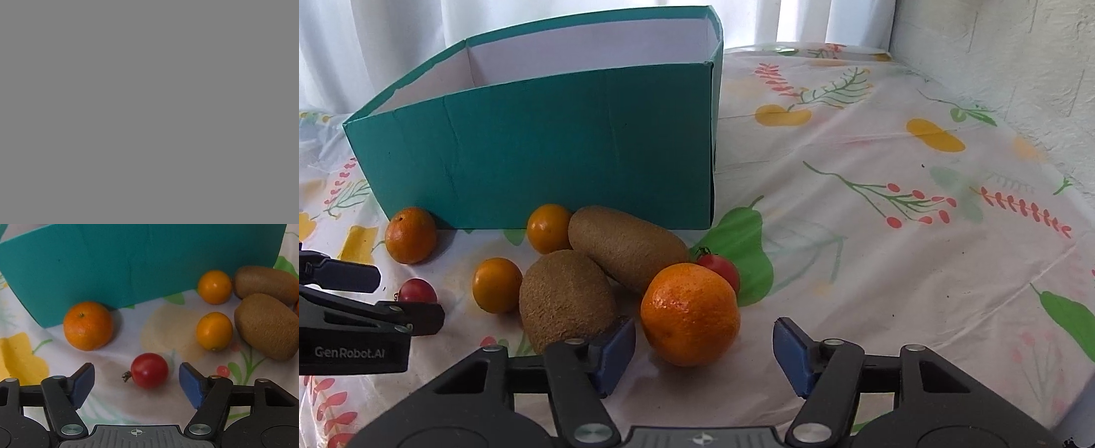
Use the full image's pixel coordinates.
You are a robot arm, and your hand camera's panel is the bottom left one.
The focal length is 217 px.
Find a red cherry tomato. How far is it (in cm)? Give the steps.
Pixel: (149, 370)
Opposite edges: (132, 379), (167, 363)
Size in the image = √((167 − 132)² + (379 − 363)²) = 38 px
True size ≈ 2.9 cm
Distance = focal length × true size ÷ size in the image = 217 × 2.9 ÷ 38 = 16.6 cm
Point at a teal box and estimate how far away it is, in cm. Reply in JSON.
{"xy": [135, 251], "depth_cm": 16.7}
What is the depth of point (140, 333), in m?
0.200
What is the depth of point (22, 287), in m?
0.168
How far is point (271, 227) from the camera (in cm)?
17.3
